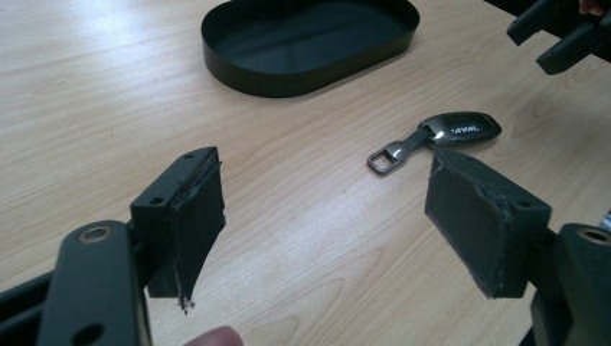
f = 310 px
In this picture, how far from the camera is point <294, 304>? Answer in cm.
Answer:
19.8 centimetres
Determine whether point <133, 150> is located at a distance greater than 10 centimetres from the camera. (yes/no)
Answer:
yes
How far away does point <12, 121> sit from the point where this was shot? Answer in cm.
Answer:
25.7 centimetres
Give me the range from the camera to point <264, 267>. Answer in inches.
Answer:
8.3 inches
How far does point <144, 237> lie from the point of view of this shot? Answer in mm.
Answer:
74 millimetres
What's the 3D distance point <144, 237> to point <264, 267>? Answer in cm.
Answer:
14.5 centimetres
